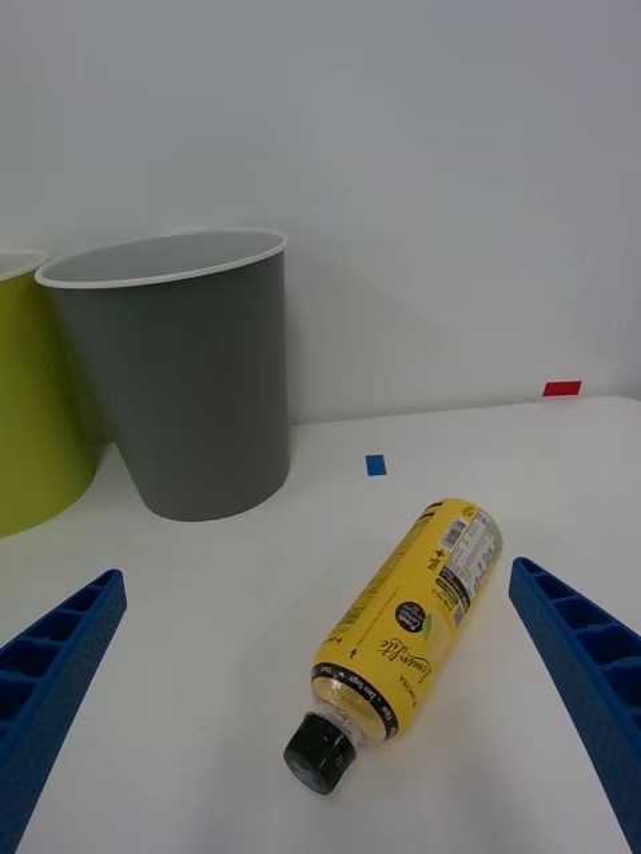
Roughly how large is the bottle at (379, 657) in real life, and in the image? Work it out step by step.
Physical size ~ 20.6 cm
Edges: (311, 787), (463, 501)
Size in pixels = sqrt((463 - 311)**2 + (787 - 501)**2) = 324 px
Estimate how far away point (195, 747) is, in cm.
30.5
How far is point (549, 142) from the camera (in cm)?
49.4
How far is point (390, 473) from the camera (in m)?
0.533
